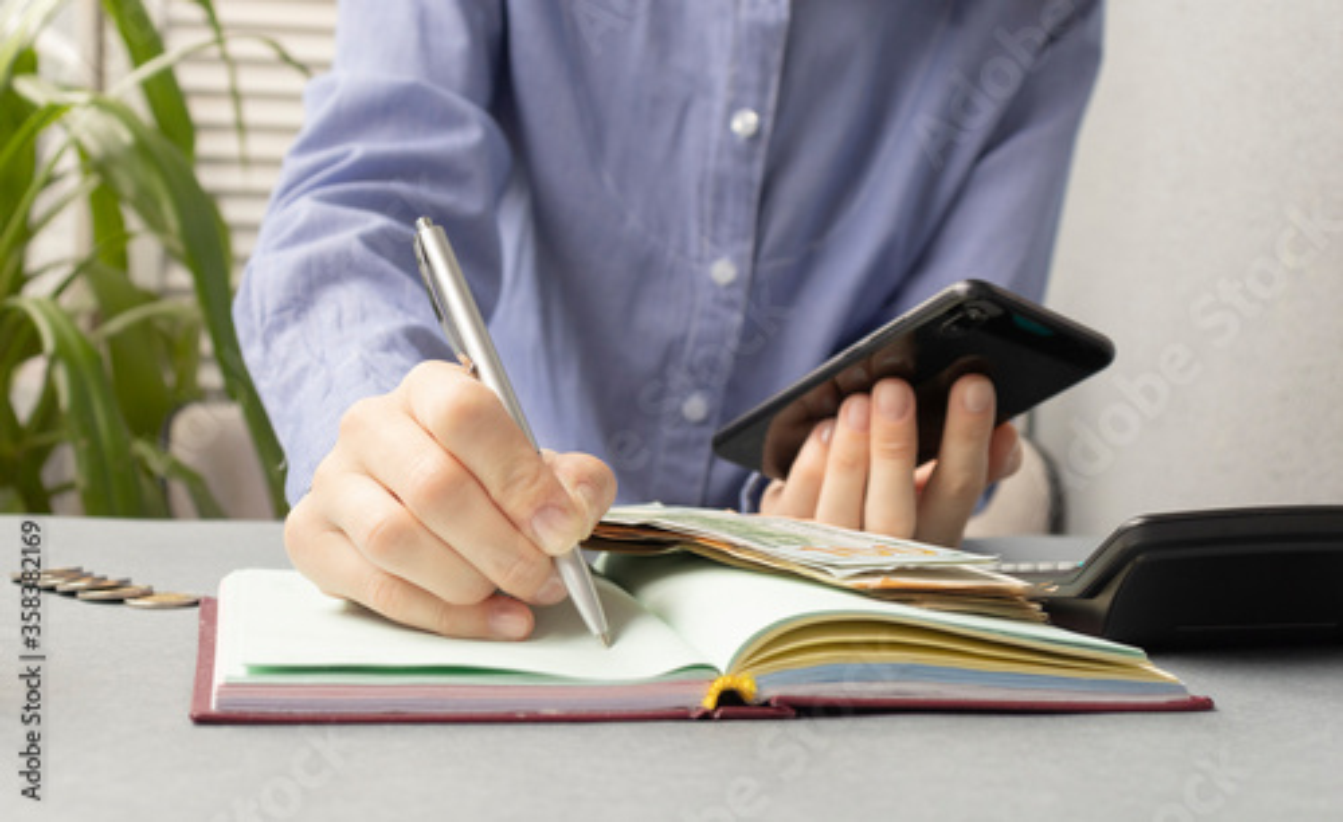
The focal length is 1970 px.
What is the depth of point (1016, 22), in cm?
97.0
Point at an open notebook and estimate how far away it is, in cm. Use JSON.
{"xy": [645, 662], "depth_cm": 52.0}
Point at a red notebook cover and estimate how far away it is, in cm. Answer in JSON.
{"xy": [723, 710], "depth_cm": 50.2}
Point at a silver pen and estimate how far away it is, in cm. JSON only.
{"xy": [498, 380], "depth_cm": 58.0}
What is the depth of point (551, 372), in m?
0.969
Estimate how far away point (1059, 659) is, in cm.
53.1
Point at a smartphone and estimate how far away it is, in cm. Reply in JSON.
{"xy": [928, 369], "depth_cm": 75.8}
